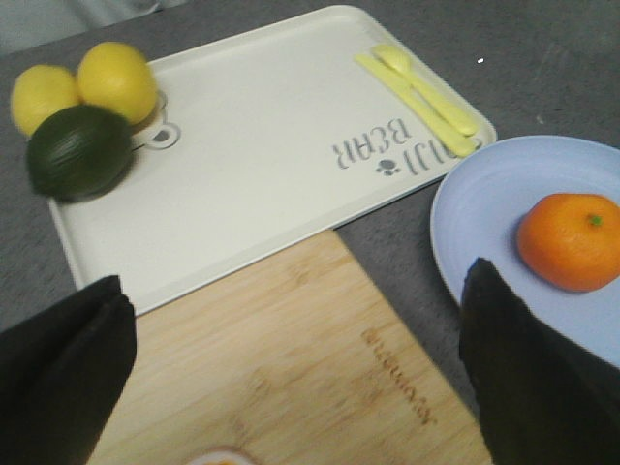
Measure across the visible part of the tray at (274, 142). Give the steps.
True size: about 32.6 cm
Opposite edges: (57, 228), (379, 83)
Size in the image = sqrt((379 - 57)^2 + (228 - 83)^2) = 353 px
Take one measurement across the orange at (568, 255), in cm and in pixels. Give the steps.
True size: about 6.7 cm
Opposite edges: (568, 193), (568, 290)
Size in the image = 290 - 193 = 97 px
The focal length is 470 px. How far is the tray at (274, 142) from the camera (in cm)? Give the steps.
Distance from the camera = focal length * true size / size in the image = 470 * 32.6 / 353 = 43.4 cm
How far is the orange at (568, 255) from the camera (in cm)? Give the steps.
Distance from the camera = focal length * true size / size in the image = 470 * 6.7 / 97 = 32.5 cm
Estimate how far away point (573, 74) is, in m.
0.49
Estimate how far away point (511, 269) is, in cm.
35.7
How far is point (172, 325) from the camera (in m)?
0.32
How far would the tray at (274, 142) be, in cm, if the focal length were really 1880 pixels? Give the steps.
Distance from the camera = focal length * true size / size in the image = 1880 * 32.6 / 353 = 173.6 cm
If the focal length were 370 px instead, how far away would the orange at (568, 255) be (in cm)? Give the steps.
Distance from the camera = focal length * true size / size in the image = 370 * 6.7 / 97 = 25.6 cm
